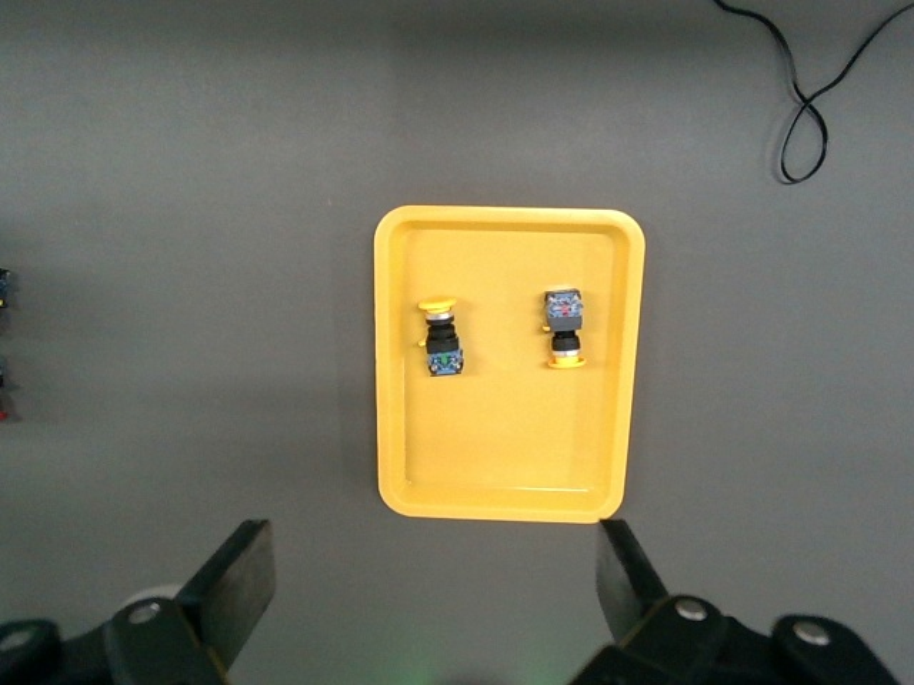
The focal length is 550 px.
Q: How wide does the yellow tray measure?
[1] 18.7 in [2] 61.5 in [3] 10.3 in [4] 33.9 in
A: 3
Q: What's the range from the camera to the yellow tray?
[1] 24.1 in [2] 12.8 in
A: 1
